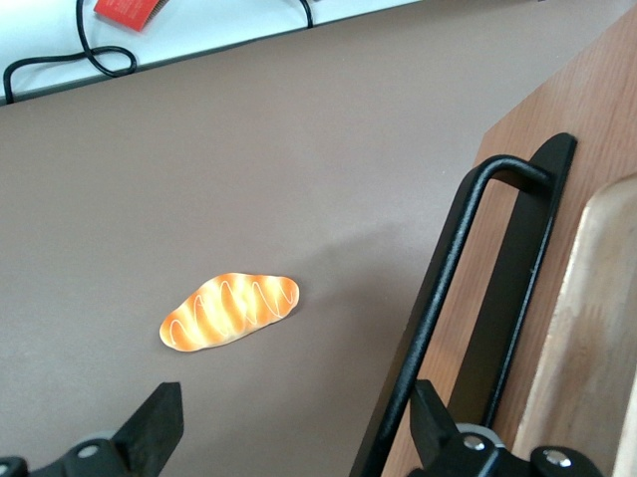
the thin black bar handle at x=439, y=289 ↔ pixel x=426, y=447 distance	0.053 m
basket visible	false
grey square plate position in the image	not visible
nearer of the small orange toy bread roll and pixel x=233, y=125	the small orange toy bread roll
